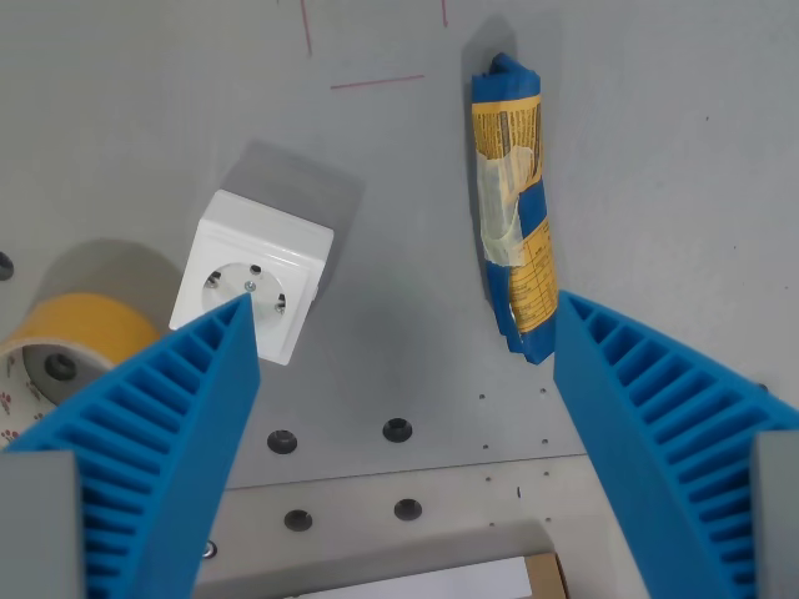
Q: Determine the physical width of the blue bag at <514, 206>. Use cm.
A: about 3.5cm
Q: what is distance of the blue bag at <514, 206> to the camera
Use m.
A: about 0.363m
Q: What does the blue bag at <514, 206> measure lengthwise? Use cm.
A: about 15.5cm
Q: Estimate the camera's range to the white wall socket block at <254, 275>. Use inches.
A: about 14.7in
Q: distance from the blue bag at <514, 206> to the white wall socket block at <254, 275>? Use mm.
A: about 132mm
